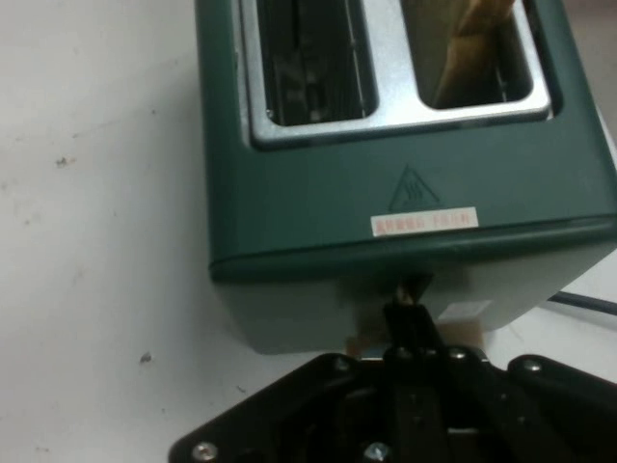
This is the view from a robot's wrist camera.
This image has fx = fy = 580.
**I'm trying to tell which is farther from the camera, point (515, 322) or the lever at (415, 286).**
point (515, 322)

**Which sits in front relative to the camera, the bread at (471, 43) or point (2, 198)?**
bread at (471, 43)

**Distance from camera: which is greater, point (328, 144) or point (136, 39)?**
point (136, 39)

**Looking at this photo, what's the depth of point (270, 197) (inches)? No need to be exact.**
7

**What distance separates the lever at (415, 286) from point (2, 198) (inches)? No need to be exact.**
11

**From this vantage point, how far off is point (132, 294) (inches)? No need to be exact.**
13

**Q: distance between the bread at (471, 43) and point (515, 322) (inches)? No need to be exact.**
7

